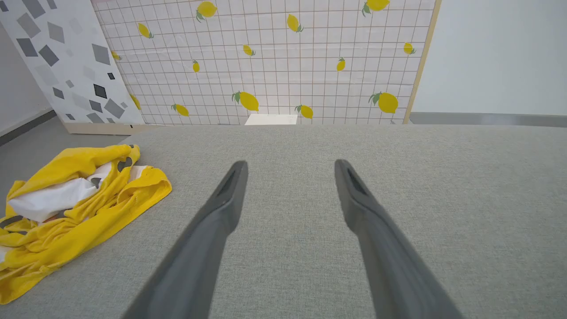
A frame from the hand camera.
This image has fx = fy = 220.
Is the spot at (300, 248) located more distant from the camera compared to the spot at (56, 103)? Yes or no?
No

What distance separates the spot at (309, 193) from the spot at (58, 235)? Tell me briefly.
Approximately 0.285 meters.

Which one is farther, camera-wise: the spot at (194, 32) or the spot at (58, 235)? Answer in a sentence.
The more distant is the spot at (194, 32).

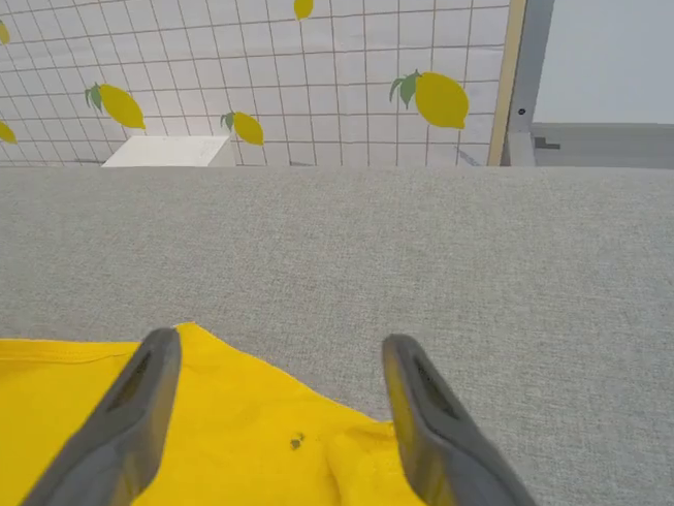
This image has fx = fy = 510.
Is the spot at (353, 109) located more distant from the camera compared to the spot at (347, 476)? Yes or no?
Yes

What distance separates the spot at (347, 476) from the spot at (475, 278)? Tell me briefly.
Approximately 0.144 meters.

Which one is farther, camera-wise: the spot at (266, 375) or the spot at (306, 279)? Answer in a sentence.
The more distant is the spot at (306, 279).

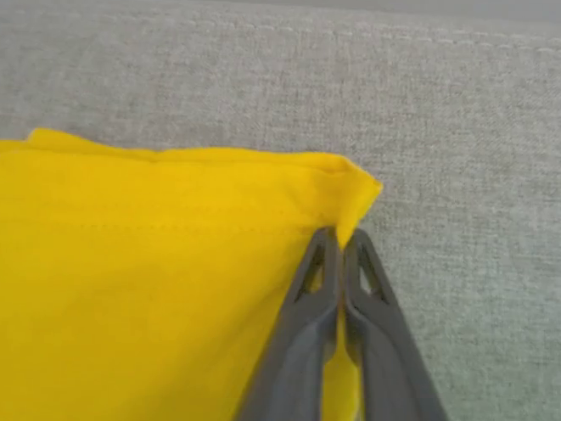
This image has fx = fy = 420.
What distance separates the spot at (496, 279) from the spot at (522, 378)? Tell me briefly.
Approximately 0.028 meters.

